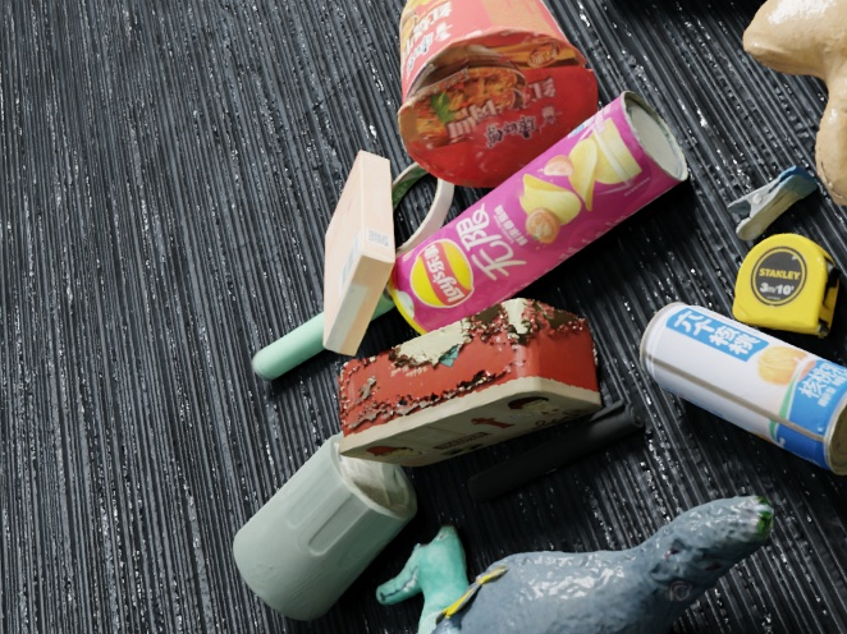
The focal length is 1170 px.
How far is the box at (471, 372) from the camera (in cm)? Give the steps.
Edges: (341, 424), (594, 342)
Actual size across the view: about 17.4 cm
Size in pixels = sqrt((594 - 341)^2 + (424 - 342)^2) = 266 px
Distance from the camera = focal length * actual size / size in pixels = 1170 * 17.4 / 266 = 76.5 cm
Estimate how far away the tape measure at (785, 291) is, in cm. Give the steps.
Edges: (734, 286), (839, 286)
Actual size across the view: about 6.1 cm
Size in pixels = 839 - 734 = 105 px
Distance from the camera = focal length * actual size / size in pixels = 1170 * 6.1 / 105 = 68.0 cm
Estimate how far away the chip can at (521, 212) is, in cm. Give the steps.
Edges: (396, 308), (667, 128)
Actual size across the view: about 21.8 cm
Size in pixels = sqrt((667 - 396)^2 + (308 - 128)^2) = 325 px
Distance from the camera = focal length * actual size / size in pixels = 1170 * 21.8 / 325 = 78.5 cm
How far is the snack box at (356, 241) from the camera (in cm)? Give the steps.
Edges: (361, 150), (353, 355)
Actual size across the view: about 15.1 cm
Size in pixels = sqrt((361 - 353)^2 + (355 - 150)^2) = 205 px
Distance from the camera = focal length * actual size / size in pixels = 1170 * 15.1 / 205 = 86.2 cm
